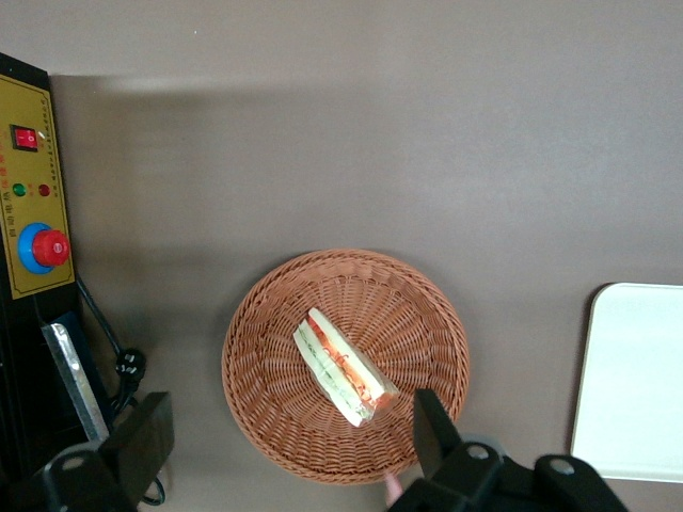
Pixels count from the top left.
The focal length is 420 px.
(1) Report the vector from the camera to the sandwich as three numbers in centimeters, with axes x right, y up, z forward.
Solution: (0.0, -11.8, 45.8)
